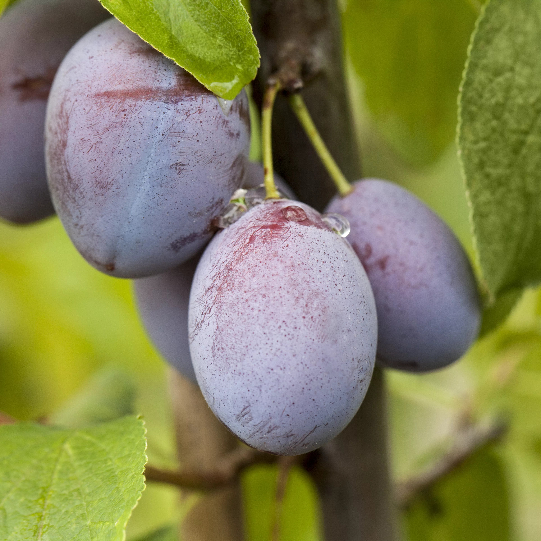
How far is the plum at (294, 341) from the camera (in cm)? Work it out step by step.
Edges: (281, 198), (281, 454)
Real span ≈ 4.7 cm
Span in the image = 454 - 198 = 256 px
Focal length ≈ 2020 px
Depth = focal length × real span / span in the image = 2020 × 4.7 / 256 = 37.1 cm
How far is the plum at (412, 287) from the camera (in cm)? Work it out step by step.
Edges: (377, 178), (441, 367)
Real span ≈ 4.0 cm
Span in the image = √((441 - 377)² + (367 - 178)²) = 200 px
Depth = focal length × real span / span in the image = 2020 × 4.0 / 200 = 40.4 cm
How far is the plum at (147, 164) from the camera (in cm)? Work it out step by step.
Edges: (117, 19), (117, 276)
Real span ≈ 4.9 cm
Span in the image = 276 - 19 = 257 px
Depth = focal length × real span / span in the image = 2020 × 4.9 / 257 = 38.5 cm
